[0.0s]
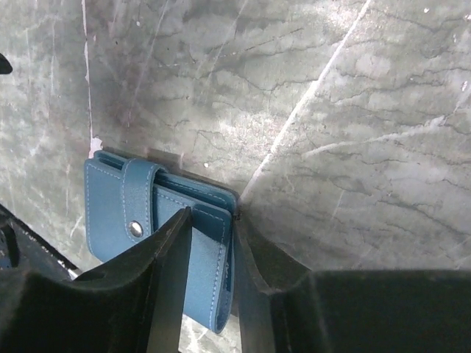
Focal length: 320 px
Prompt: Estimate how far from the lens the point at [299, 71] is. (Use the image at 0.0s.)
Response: 0.117 m

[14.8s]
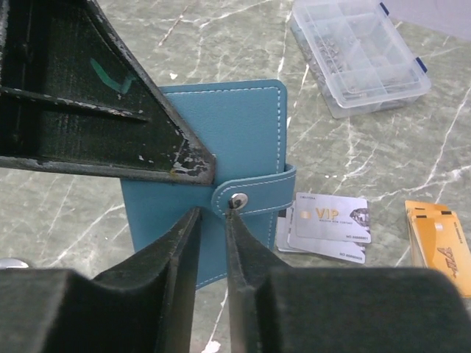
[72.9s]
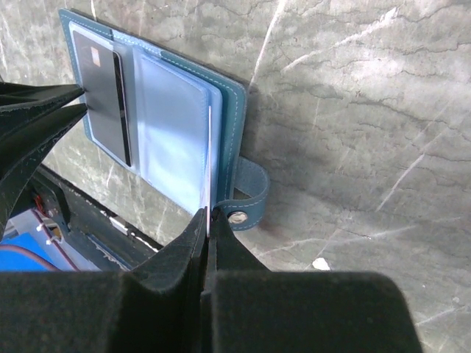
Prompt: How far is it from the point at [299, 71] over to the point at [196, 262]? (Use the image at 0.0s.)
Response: 0.097 m

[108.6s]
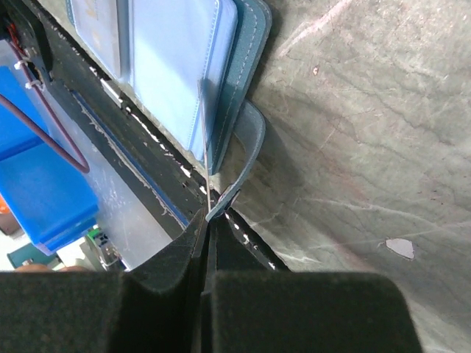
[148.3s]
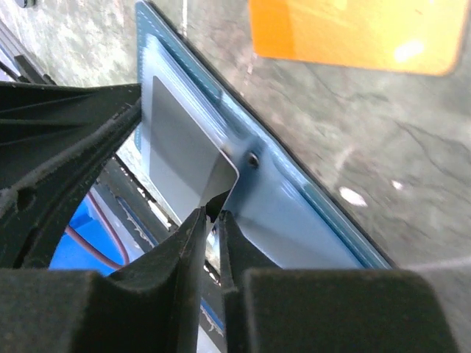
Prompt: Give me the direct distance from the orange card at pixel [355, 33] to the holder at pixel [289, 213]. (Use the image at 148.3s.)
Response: 0.064 m

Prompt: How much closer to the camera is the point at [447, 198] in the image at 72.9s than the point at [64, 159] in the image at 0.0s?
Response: 0.112 m

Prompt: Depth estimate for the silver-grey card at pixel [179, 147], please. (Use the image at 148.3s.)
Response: 0.149 m

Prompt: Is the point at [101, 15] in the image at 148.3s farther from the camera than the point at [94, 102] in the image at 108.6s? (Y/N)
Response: N

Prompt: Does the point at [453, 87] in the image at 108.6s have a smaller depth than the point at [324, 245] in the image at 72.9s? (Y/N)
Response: Y

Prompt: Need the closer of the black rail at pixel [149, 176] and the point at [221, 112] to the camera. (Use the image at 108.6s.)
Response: the point at [221, 112]

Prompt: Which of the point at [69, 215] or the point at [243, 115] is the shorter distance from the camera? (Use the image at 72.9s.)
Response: the point at [243, 115]

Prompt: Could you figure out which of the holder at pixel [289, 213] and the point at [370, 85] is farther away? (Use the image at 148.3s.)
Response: the holder at pixel [289, 213]

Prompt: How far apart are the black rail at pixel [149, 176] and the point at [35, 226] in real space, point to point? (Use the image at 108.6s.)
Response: 0.309 m

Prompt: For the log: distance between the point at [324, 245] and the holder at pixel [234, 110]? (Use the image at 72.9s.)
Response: 0.082 m

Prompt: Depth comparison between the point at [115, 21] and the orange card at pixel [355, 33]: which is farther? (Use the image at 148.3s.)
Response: the point at [115, 21]

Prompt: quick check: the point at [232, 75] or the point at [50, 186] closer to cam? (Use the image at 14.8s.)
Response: the point at [50, 186]

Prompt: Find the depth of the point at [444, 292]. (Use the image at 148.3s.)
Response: 0.088 m

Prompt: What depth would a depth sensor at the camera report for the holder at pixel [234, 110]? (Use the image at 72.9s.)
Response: 0.151 m

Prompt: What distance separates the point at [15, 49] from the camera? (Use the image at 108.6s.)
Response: 0.395 m

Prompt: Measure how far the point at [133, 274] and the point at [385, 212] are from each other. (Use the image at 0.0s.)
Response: 0.089 m

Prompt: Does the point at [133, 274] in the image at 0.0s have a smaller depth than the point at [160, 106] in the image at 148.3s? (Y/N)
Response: Y

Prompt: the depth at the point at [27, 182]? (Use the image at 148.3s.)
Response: 0.108 m

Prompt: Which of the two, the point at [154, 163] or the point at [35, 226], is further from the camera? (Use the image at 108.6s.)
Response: the point at [35, 226]

